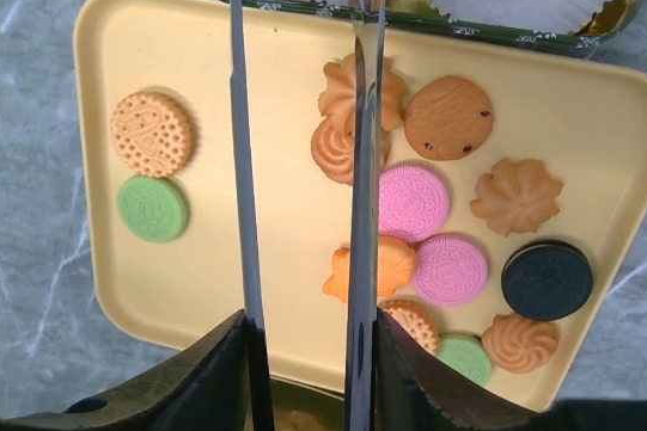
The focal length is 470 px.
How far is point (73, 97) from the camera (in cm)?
27.8
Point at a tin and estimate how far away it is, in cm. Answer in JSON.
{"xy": [415, 8], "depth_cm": 20.3}
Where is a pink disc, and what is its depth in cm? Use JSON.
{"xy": [413, 201], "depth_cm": 25.4}
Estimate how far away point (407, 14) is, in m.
0.187
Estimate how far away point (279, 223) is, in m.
0.283
